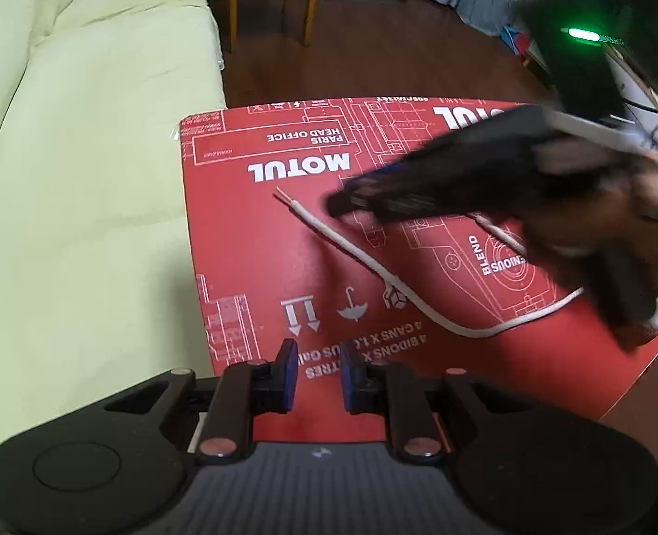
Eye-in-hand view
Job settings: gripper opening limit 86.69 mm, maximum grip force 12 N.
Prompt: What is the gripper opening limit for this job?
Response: The gripper opening limit is 86.69 mm.

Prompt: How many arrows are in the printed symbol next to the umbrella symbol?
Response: There are two arrows.

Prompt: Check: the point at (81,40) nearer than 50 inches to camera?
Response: yes

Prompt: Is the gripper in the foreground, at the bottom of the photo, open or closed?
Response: It is open.

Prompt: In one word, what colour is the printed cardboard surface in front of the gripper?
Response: Red

